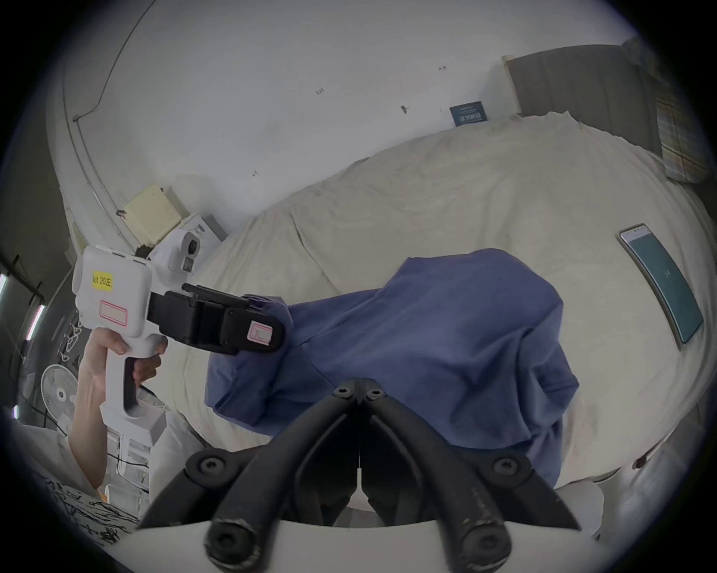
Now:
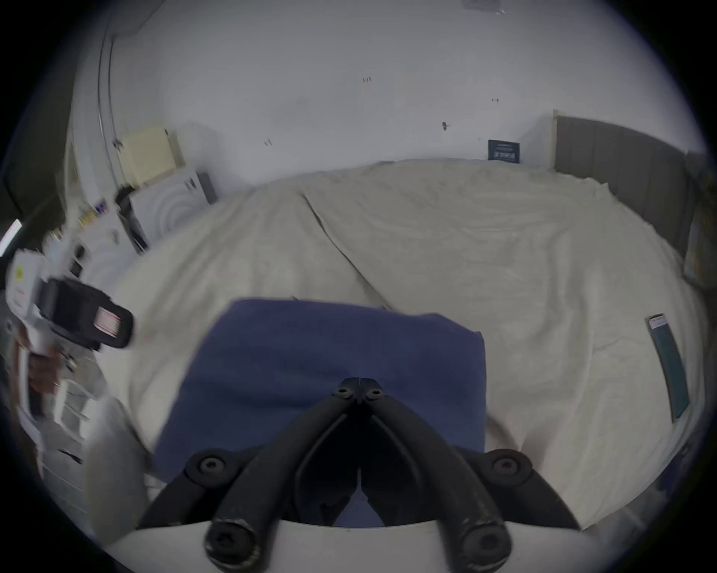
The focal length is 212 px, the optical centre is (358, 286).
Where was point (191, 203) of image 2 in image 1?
[204, 245]
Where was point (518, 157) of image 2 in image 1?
[484, 115]
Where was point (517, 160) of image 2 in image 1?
[483, 118]
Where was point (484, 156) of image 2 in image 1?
[451, 124]
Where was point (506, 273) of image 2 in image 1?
[436, 235]
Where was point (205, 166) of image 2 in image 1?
[208, 210]
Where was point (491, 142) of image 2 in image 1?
[453, 109]
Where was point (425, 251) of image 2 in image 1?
[372, 237]
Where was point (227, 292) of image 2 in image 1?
hidden
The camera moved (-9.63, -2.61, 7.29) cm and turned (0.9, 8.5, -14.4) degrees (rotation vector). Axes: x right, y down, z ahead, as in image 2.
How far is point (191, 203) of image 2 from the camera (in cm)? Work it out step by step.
Match in image 1: (204, 245)
Lens distortion: too large to triangulate
Depth: about 107.4 cm
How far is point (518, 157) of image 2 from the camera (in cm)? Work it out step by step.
Match in image 1: (484, 115)
Lens distortion: too large to triangulate
Depth: about 73.9 cm
